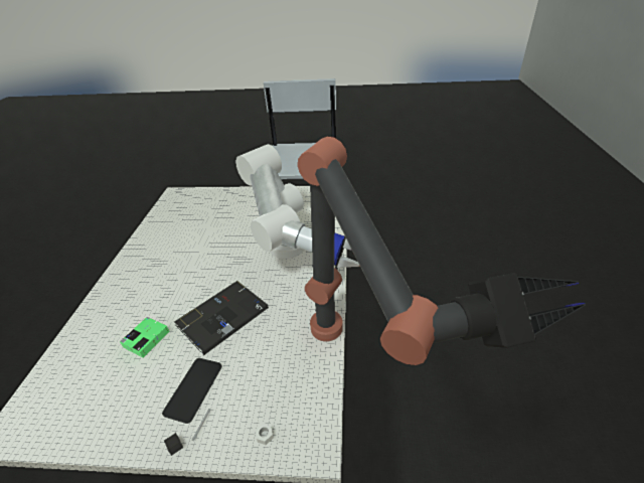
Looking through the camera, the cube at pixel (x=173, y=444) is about thirty inches away.
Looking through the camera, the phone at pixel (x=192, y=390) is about thirty-four inches away.
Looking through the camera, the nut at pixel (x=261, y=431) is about thirty-one inches away.
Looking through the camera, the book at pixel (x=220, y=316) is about forty inches away.
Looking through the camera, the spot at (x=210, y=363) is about thirty-six inches away.
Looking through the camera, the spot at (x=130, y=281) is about forty-six inches away.
